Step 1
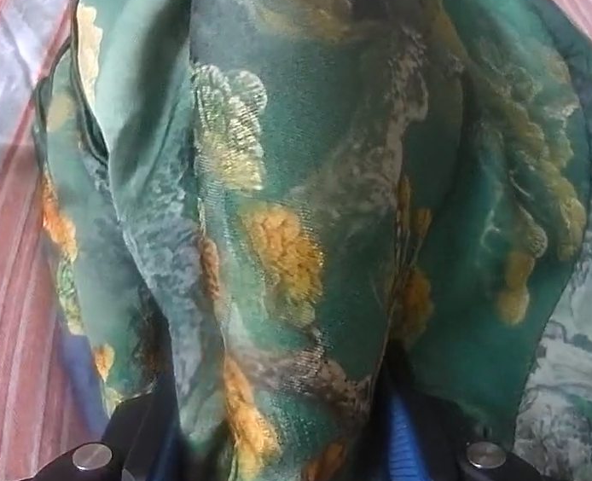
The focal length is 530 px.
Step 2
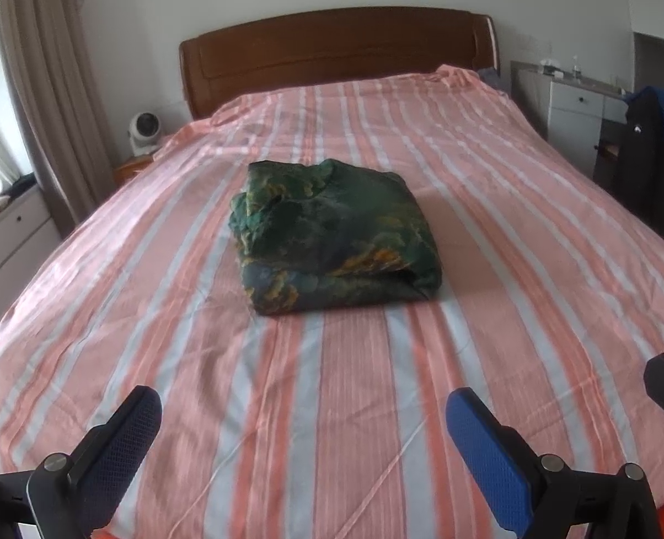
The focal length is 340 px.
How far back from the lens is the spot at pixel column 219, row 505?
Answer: About 26.9 cm from the camera.
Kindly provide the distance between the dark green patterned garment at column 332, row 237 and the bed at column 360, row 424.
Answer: Approximately 23.9 cm.
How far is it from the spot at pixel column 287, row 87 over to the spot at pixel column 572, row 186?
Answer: Straight line: 146.9 cm.
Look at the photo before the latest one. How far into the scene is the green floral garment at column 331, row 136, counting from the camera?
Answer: Maybe 8.0 cm.
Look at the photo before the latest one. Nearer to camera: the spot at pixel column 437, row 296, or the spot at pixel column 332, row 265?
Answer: The spot at pixel column 332, row 265 is nearer the lens.
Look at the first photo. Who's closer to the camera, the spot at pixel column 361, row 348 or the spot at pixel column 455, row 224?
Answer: The spot at pixel column 361, row 348 is closest.
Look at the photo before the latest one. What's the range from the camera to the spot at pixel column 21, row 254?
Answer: The spot at pixel column 21, row 254 sits about 14.3 cm away.
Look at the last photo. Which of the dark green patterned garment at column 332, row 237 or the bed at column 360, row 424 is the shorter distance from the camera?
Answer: The bed is closer to the camera.
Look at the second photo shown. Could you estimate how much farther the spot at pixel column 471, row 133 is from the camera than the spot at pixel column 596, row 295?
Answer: I'd say 76.0 cm.
